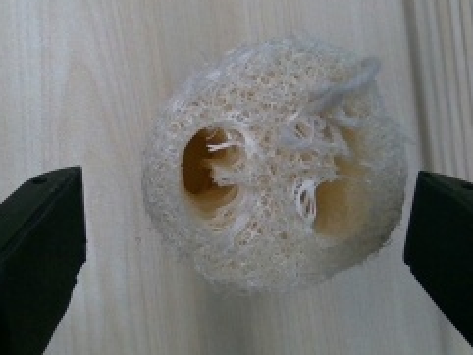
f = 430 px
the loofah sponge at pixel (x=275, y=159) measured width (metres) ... 0.060
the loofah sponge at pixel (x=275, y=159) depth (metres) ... 0.096
